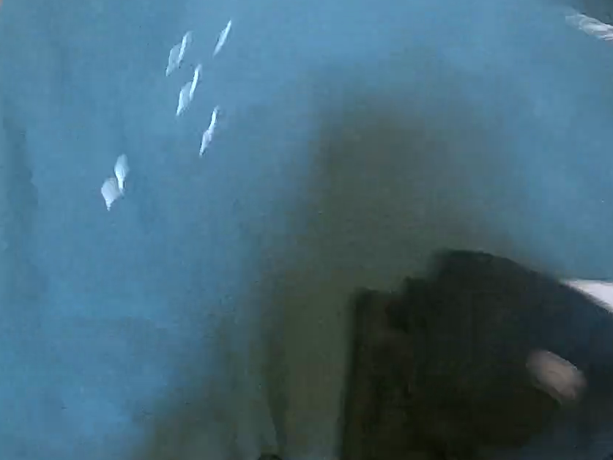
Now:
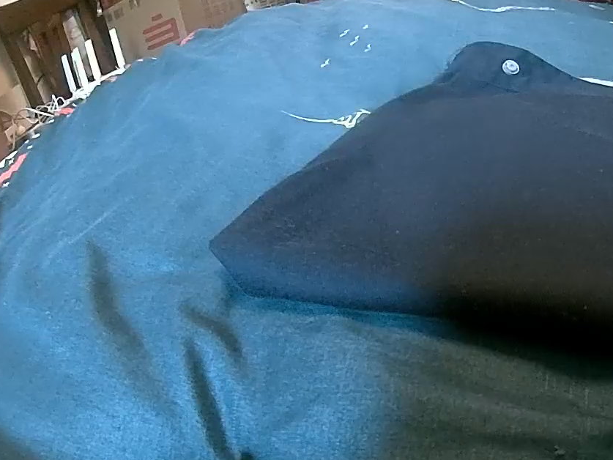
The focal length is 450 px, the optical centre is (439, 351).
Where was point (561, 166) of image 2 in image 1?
out of view
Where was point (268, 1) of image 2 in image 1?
out of view
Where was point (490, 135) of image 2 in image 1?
out of view
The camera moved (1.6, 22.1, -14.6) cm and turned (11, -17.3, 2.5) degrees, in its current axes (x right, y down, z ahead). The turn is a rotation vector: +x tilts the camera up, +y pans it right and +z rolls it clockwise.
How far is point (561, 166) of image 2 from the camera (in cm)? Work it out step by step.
In image 1: out of view, so can't triangulate
Estimated depth: about 14.8 cm
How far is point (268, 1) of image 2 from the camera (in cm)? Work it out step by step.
In image 1: out of view, so can't triangulate
Estimated depth: about 135.0 cm
